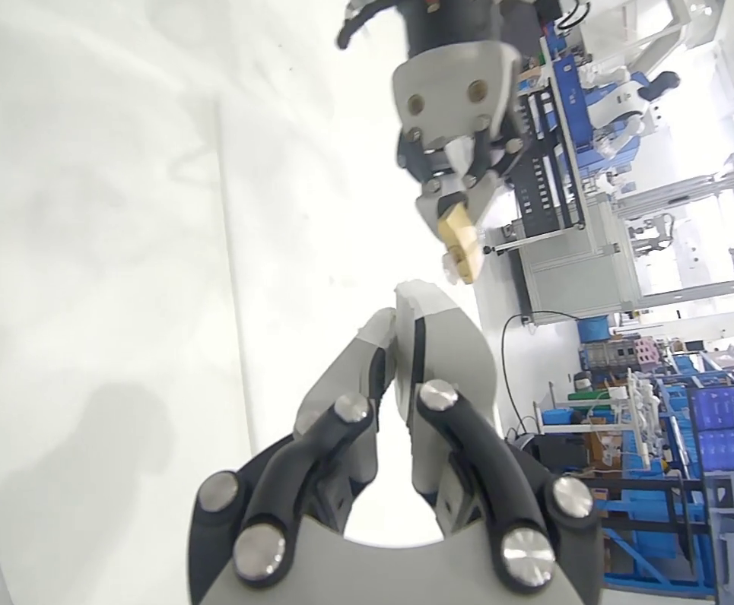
Q: Find the distance between the spot at pixel <712, 434> and the camera.
A: roughly 1.62 m
Q: Find the distance between the key @ <462, 263> and the camera.
A: roughly 0.23 m
Q: Find the distance between the spot at pixel <512, 221> and the camera.
A: roughly 3.22 m
Q: Find the distance between the lock @ <452, 226> and the camera.
A: roughly 0.22 m
Q: Find the distance between the spot at pixel <543, 249> and the camera.
A: roughly 3.00 m
